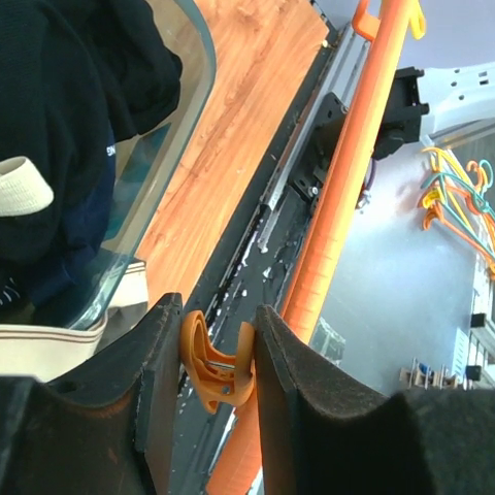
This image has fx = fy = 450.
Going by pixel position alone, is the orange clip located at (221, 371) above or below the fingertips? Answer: below
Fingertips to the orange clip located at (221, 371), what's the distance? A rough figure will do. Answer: 2cm
